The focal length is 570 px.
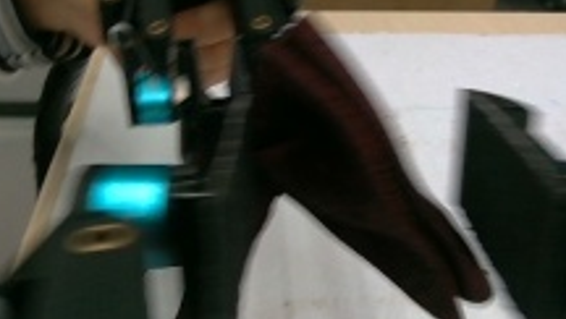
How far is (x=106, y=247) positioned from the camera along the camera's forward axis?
73 mm

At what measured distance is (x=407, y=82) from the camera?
50.4 cm

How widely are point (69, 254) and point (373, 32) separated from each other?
567 mm

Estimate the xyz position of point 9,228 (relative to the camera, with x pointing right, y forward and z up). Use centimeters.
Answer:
(-61.3, 130.7, -15.4)

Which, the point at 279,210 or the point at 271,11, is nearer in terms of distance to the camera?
the point at 271,11

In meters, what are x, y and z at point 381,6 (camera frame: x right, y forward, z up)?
(0.350, 1.984, 0.546)

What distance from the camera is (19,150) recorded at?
152.3cm

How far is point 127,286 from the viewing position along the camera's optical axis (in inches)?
2.60

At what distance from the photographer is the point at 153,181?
0.285ft

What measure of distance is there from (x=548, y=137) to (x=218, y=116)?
36.4 cm

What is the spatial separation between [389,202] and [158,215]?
0.130 ft

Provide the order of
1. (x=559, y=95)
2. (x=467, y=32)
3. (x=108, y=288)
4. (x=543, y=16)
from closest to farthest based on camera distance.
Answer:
1. (x=108, y=288)
2. (x=559, y=95)
3. (x=467, y=32)
4. (x=543, y=16)

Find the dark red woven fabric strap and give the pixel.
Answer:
[360,184]

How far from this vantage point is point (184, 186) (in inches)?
3.35

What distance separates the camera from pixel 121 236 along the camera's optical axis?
0.244ft

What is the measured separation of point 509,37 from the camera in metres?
0.580

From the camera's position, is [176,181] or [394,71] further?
[394,71]
